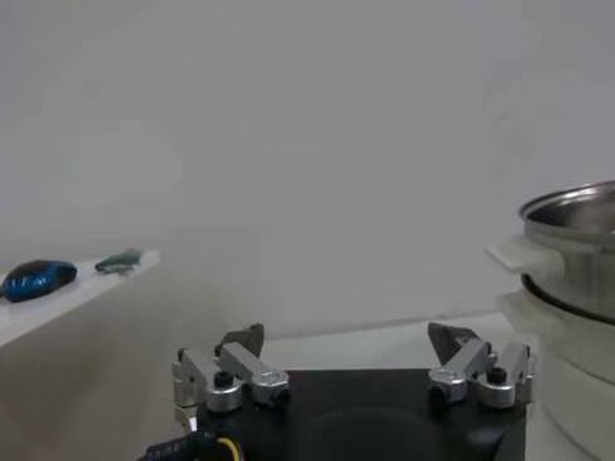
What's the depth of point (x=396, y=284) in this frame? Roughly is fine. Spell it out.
Seventy-two centimetres
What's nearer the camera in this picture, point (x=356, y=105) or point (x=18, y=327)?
Point (x=18, y=327)
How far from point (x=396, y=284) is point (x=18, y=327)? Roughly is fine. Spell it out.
Fifty-four centimetres
